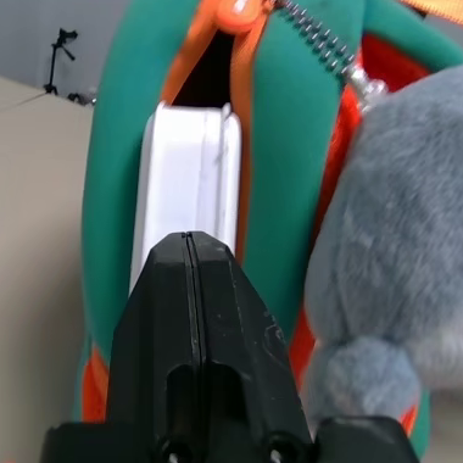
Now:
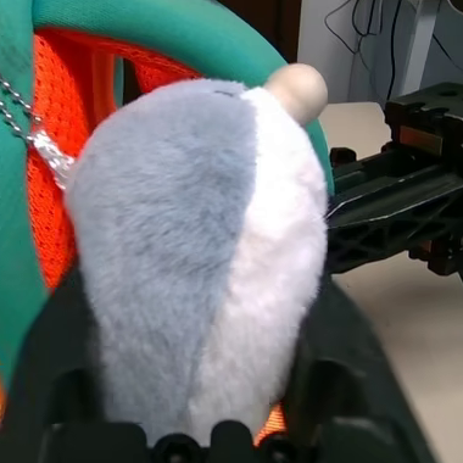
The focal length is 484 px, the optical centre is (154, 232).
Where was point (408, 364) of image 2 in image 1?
[435, 455]
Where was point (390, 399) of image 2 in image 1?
on the gripper
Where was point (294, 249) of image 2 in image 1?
out of view
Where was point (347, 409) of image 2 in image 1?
on the gripper
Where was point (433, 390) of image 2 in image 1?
out of view
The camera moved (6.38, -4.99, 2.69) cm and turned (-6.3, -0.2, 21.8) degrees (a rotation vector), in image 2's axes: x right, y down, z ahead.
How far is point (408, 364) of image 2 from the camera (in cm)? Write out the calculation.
Same point in image 1: (435, 455)
Lens distortion: small
Corrected for the turn = (435, 455) rotated by (6.3, 0.2, -21.8) degrees = (480, 280)
Shift in y = 280 - 364 = -84 px
Pixels from centre = 280 - 232 = 48 px
Depth = (focal length · move down - pixels from centre · move ahead) / shift = (484 · (-4.99) - 48 · 2.69) / (-84) = (-2415.16 - 129.12) / (-84) = -2544.28 / (-84) = 30.3 cm
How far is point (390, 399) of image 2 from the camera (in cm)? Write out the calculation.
Same point in image 1: it moves with the camera, so can't triangulate
Depth by eye ≈ 7.1 cm
